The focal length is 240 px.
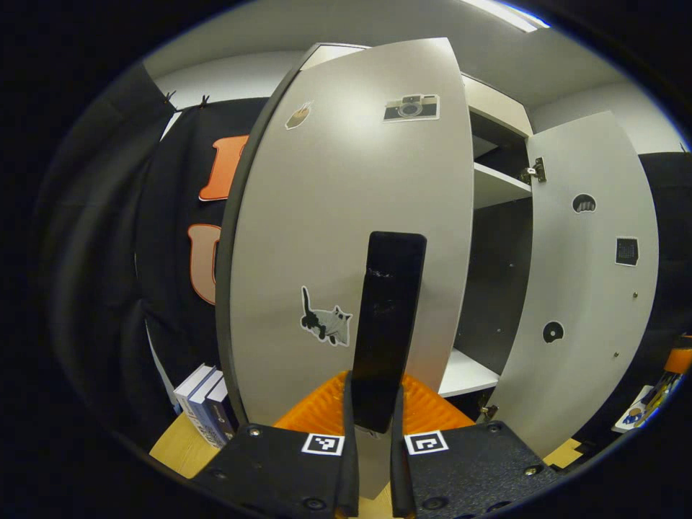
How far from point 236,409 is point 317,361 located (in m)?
0.144

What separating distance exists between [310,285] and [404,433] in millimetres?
111

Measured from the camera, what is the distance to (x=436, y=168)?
119 mm

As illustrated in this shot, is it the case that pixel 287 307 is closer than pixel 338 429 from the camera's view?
No

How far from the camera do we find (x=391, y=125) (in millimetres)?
127

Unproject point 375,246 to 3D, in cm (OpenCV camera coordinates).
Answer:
(1.4, -0.7, 10.6)

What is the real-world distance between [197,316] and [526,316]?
818 mm

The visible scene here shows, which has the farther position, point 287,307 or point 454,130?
point 287,307

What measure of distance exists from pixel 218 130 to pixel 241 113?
103mm

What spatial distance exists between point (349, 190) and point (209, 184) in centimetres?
64.7

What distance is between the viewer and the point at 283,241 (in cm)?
15.3

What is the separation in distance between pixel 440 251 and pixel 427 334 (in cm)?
5.4

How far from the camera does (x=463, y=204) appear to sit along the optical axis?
11.3 cm

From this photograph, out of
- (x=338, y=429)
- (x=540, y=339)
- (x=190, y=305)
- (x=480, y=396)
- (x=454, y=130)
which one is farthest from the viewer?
(x=190, y=305)

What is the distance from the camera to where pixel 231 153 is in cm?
58.4

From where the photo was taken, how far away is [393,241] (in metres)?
0.103

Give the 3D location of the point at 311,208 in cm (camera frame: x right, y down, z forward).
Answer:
(-2.3, -3.7, 14.6)

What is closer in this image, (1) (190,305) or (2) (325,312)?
(2) (325,312)

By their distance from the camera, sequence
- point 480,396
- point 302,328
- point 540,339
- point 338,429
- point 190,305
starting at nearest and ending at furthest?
point 338,429 < point 302,328 < point 540,339 < point 480,396 < point 190,305

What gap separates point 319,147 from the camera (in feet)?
0.472

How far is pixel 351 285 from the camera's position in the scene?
13.7 cm

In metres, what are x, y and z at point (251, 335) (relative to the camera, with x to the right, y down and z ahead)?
(-0.077, 0.068, 0.165)

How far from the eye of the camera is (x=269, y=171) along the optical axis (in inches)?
6.23
